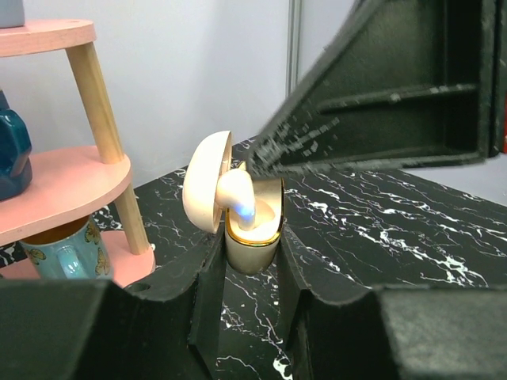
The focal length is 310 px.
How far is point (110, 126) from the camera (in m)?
0.389
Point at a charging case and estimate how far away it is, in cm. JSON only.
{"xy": [250, 249], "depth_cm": 11.4}
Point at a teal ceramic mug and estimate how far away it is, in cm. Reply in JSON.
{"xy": [67, 251], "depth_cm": 36.1}
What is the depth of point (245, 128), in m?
0.920
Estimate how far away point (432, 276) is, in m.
0.487
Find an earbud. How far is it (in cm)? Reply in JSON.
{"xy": [234, 194], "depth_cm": 10.8}
